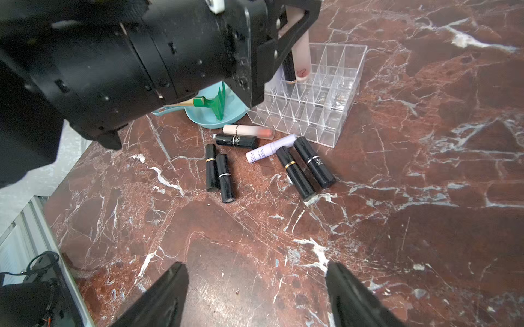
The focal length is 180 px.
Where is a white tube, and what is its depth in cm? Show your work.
Location: (266, 150)
Edge pixels: (247, 158), (296, 138)
Span in the image = sqrt((296 - 247)^2 + (158 - 138)^2) = 53 px
Real span: about 8.1 cm
Distance from the camera = focal length * real span / span in the image = 180 * 8.1 / 53 = 27.5 cm
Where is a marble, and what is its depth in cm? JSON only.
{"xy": [417, 217], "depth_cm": 20.2}
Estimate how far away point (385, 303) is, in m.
0.185
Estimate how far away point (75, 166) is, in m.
0.487
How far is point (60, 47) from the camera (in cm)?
9.2
